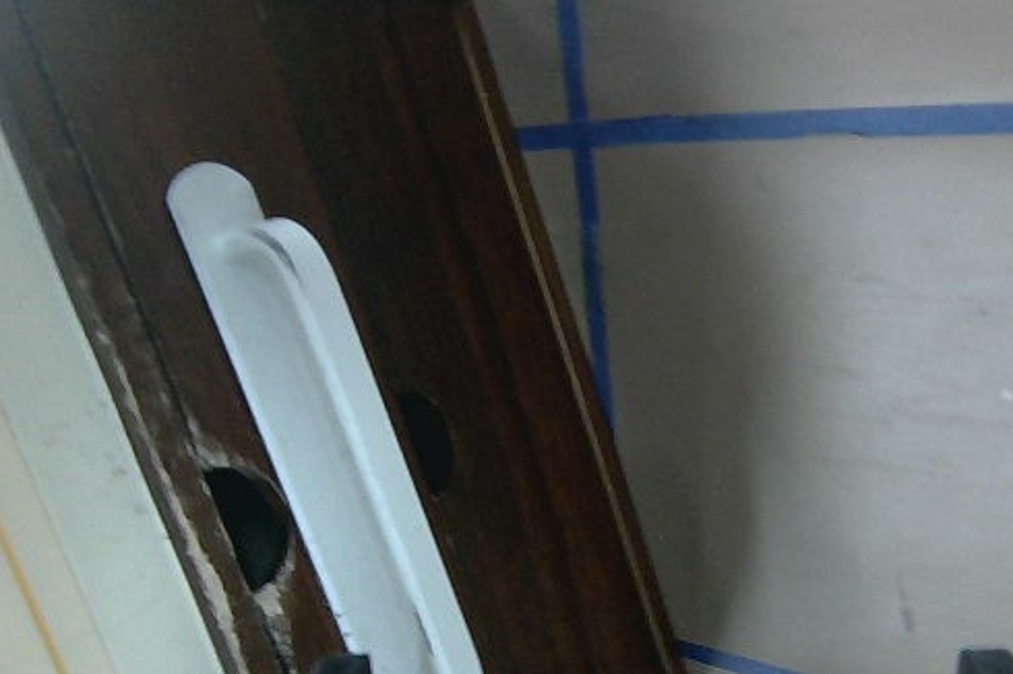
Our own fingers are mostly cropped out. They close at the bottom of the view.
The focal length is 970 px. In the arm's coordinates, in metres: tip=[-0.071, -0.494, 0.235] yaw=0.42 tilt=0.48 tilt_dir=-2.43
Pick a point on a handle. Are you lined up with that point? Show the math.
Handle: at (267, 278)
Going straight down, the gripper lands at: (924, 336)
Error right in the image ≈ -0.160 m
Error up in the image ≈ 0.037 m
Image right, in the arm's axes = (cos(yaw), sin(yaw)) = (cos(0.42), sin(0.42)) = (0.913, 0.408)
Image up, in the arm's axes = (-sin(yaw), cos(yaw)) = (-0.408, 0.913)
Move = error right × image right + error up × image up = -0.160 × (0.913, 0.408) + 0.037 × (-0.408, 0.913) = (-0.161, -0.031) m
New position = tip + move = (-0.071, -0.494) + (-0.161, -0.031) = (-0.232, -0.525) m
Length of the move = √((-0.161)² + (-0.031)²) = 0.164 m
Lined up (within 0.02 m)? 0.164 ≥ 0.02, so no
